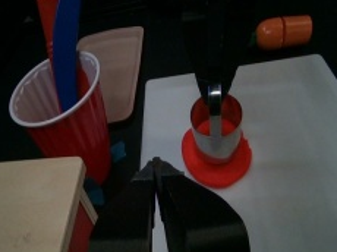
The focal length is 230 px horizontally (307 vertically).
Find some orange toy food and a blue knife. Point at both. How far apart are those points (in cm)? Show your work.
Orange toy food: at (284, 29), depth ~ 35.4 cm
Blue knife: at (66, 35), depth ~ 25.8 cm
Offset in the image plane ~ 30.7 cm
Depth offset = 35.4 - 25.8 = 9.6 cm
Distance = sqrt(offset in the image plane**2 + depth offset**2) = sqrt(30.7**2 + 9.6**2) = 32.2 cm
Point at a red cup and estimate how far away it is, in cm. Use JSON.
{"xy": [78, 135], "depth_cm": 23.2}
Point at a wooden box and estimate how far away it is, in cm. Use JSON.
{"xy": [14, 237], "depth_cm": 15.1}
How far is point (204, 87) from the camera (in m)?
0.23
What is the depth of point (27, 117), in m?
0.25
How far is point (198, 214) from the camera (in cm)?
8.0
